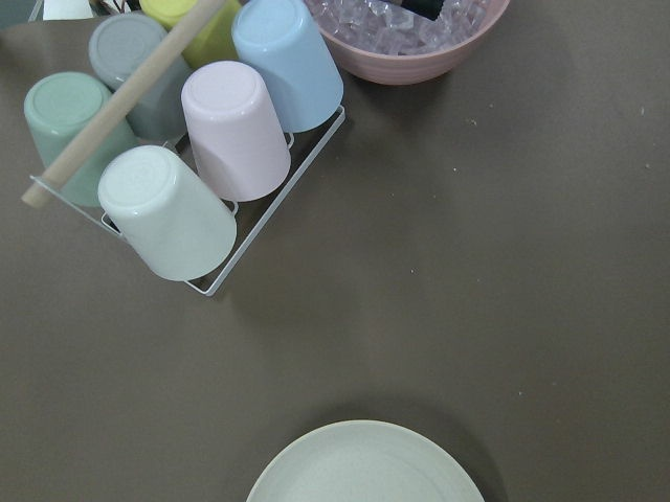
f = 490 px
### hey which is further back, the surface at (x=137, y=140) or the surface at (x=412, y=222)
[a] the surface at (x=412, y=222) [b] the surface at (x=137, y=140)
[a] the surface at (x=412, y=222)

### How much is the distance from the surface at (x=199, y=28) to the surface at (x=28, y=364)?
[a] 0.24 metres [b] 0.34 metres [c] 0.48 metres [d] 0.17 metres
[b] 0.34 metres

### Pick the farther one: the surface at (x=258, y=61) or the surface at (x=306, y=402).
[a] the surface at (x=306, y=402) [b] the surface at (x=258, y=61)
[a] the surface at (x=306, y=402)

### Is the surface at (x=28, y=364) less than 0.2 metres away from where the picture was taken?
[a] No [b] Yes
[a] No

### What distance is there between the surface at (x=137, y=140) and the surface at (x=306, y=402)?
[a] 0.13 metres [b] 0.18 metres [c] 0.37 metres [d] 0.26 metres
[d] 0.26 metres

### How far away does the surface at (x=199, y=28) sit from the point where this was shot?
[a] 0.15 metres [b] 0.33 metres [c] 0.70 metres
[b] 0.33 metres

